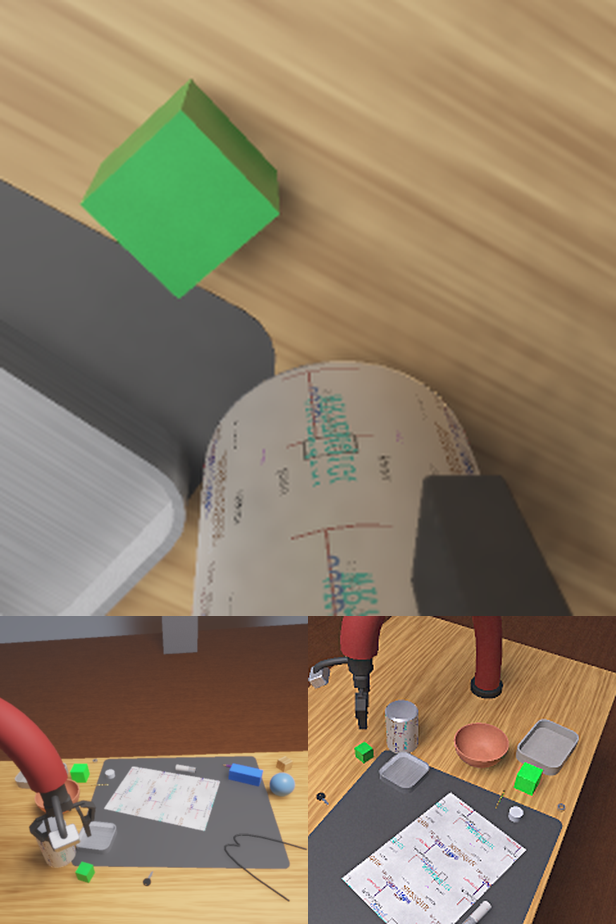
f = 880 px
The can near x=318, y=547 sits 17 centimetres from the camera.
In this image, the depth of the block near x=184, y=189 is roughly 18 centimetres.
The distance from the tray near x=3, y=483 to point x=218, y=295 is 8 centimetres.
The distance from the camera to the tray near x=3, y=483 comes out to 25 centimetres.
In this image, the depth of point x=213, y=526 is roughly 20 centimetres.
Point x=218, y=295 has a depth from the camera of 23 centimetres.
